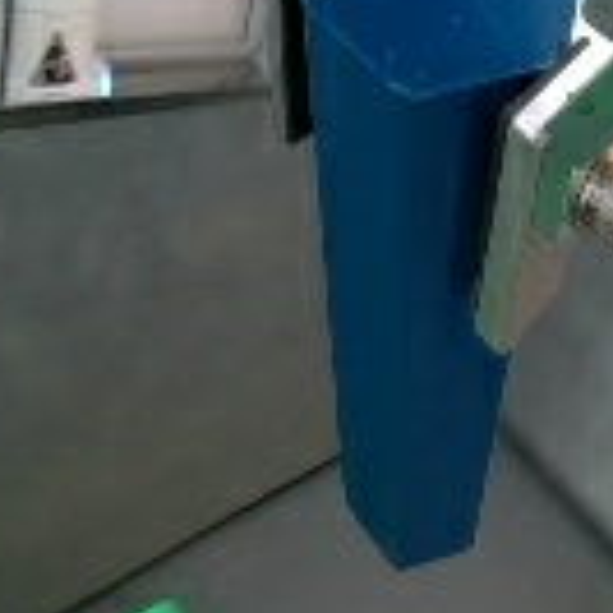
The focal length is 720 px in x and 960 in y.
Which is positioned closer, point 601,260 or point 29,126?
point 29,126

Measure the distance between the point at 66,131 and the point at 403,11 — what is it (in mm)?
360

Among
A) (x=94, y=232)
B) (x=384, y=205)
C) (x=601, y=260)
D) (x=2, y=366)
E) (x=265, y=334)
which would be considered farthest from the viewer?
(x=601, y=260)

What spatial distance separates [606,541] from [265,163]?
0.36m

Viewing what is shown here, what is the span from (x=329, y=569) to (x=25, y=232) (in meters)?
0.25

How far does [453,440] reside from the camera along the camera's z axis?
179 millimetres

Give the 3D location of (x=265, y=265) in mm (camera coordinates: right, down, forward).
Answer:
(-29, -22, 522)

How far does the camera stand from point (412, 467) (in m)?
0.18

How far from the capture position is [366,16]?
12.0cm

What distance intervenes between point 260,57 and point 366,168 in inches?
40.30

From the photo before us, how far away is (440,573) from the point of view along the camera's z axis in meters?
0.51

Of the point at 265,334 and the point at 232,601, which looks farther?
the point at 265,334

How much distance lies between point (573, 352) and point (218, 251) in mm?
328

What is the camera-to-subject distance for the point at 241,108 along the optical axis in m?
0.52

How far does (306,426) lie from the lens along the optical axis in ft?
1.75

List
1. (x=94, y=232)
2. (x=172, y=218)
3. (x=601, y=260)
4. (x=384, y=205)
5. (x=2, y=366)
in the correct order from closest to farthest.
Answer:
1. (x=384, y=205)
2. (x=2, y=366)
3. (x=94, y=232)
4. (x=172, y=218)
5. (x=601, y=260)

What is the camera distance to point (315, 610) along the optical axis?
46.4cm

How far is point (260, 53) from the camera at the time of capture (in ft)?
3.67

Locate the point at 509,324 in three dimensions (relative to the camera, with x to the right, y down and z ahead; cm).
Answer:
(3.7, 0.3, 12.9)

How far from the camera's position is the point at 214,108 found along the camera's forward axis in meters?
0.51

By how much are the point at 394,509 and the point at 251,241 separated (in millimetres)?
342

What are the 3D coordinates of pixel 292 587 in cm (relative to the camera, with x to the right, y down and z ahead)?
(-0.9, 13.9, 47.2)

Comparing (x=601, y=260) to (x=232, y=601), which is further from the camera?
(x=601, y=260)
